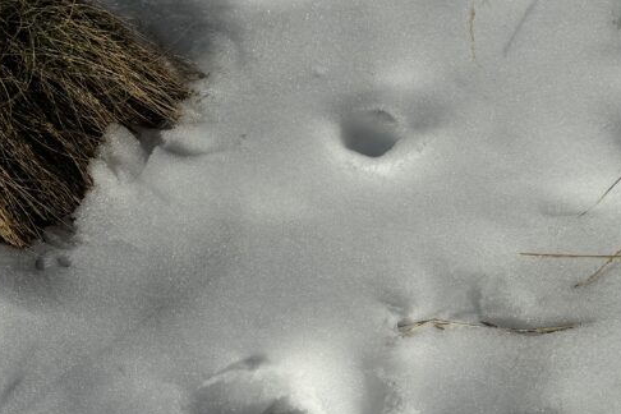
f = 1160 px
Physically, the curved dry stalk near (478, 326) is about 0.23 m in length.
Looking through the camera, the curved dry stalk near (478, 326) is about 1.49 m away.
